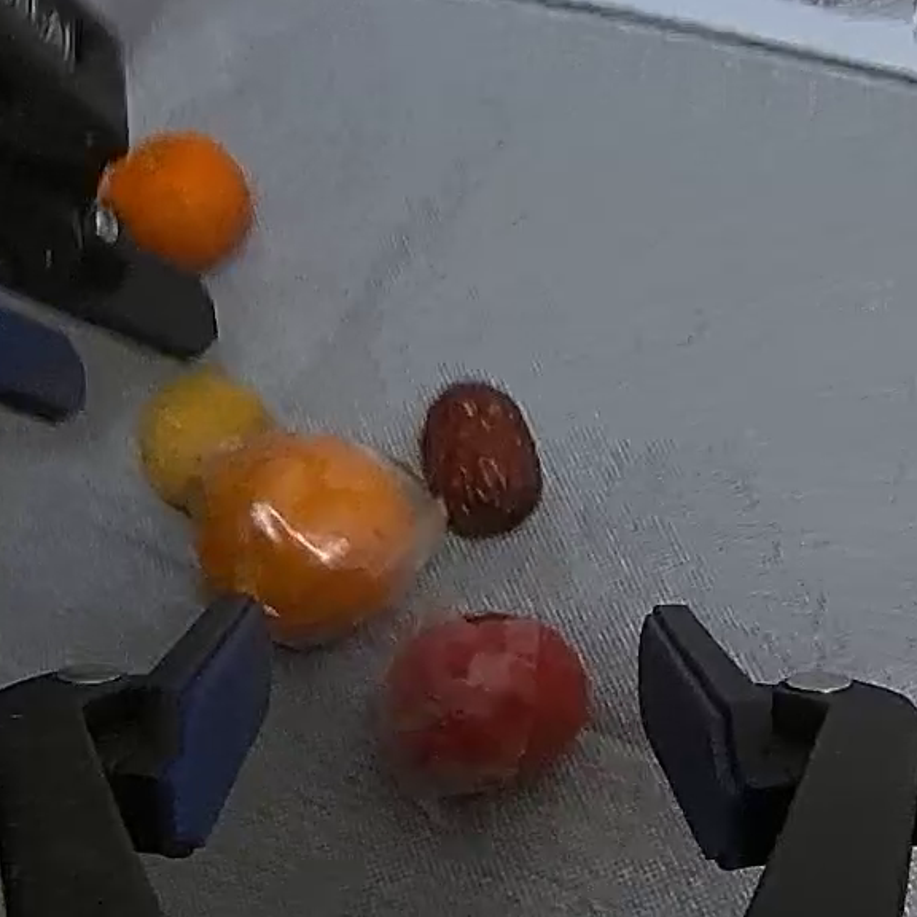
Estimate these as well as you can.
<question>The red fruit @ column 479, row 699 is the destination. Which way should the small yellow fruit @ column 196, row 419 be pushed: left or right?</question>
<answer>right</answer>
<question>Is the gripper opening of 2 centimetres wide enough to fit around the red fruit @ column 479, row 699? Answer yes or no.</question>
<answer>no</answer>
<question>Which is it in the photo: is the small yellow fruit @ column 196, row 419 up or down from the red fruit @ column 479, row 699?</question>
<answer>up</answer>
